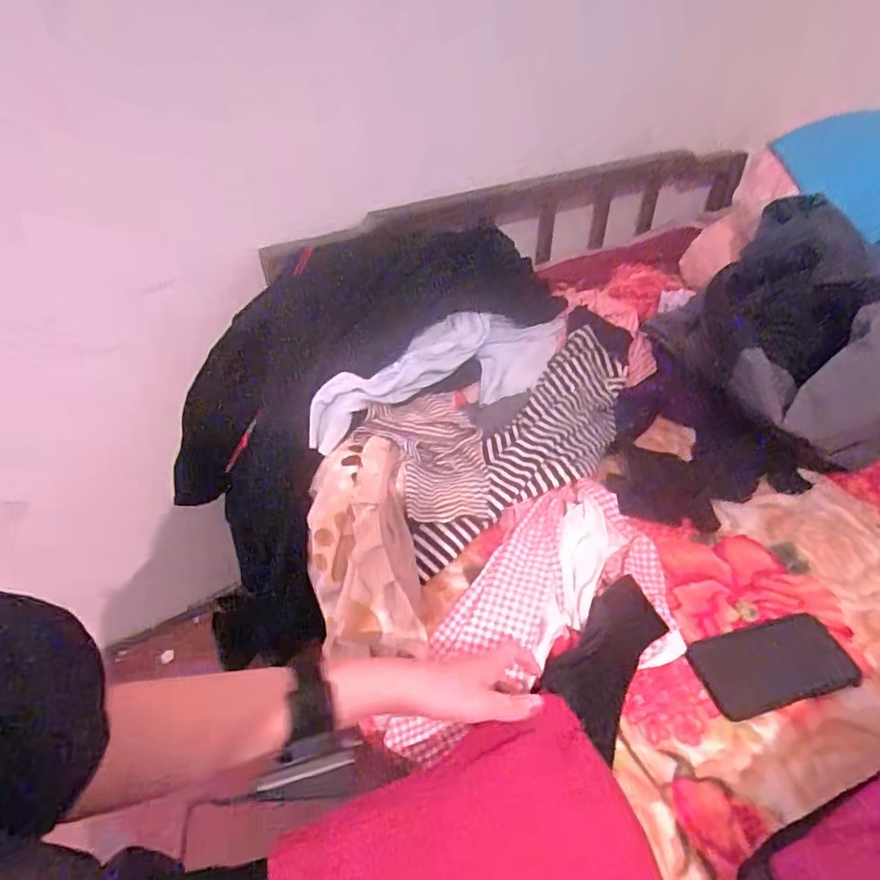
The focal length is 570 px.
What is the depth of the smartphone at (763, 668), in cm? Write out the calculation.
Edges: (703, 687), (841, 645)
True size across the line of sight: about 14.7 cm
Size in the image = sqrt((841 - 703)^2 + (687 - 645)^2) = 144 px
Depth = focal length * true size / size in the image = 570 * 14.7 / 144 = 58.2 cm
